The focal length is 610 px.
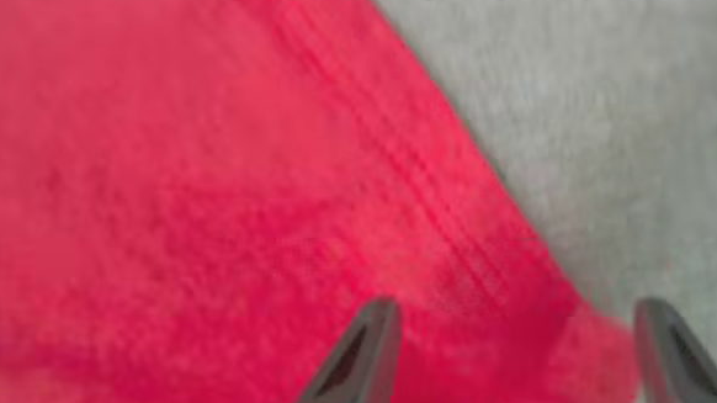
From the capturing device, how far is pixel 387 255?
12.1 centimetres

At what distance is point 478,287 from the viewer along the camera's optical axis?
0.389ft

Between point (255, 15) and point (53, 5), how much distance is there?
4.3 centimetres

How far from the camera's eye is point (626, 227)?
0.11 metres

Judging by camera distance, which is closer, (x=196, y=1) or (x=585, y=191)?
(x=585, y=191)

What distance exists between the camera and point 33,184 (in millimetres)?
135

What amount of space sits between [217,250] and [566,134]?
73mm

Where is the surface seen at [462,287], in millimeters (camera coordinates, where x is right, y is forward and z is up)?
(20, 119, -17)

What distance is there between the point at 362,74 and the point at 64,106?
0.208 feet

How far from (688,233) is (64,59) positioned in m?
0.13

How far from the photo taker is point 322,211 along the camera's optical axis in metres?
0.13

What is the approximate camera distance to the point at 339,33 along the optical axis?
4.94 inches

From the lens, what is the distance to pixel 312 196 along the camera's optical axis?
12.7 cm

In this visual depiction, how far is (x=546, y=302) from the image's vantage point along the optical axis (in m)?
0.12

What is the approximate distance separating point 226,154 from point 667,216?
0.294 ft

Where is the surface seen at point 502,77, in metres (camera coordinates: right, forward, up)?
(0.028, 0.117, 0.024)

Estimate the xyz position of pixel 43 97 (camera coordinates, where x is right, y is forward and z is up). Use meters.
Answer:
(-0.063, 0.145, 0.021)

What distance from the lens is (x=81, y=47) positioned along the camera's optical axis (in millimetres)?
144
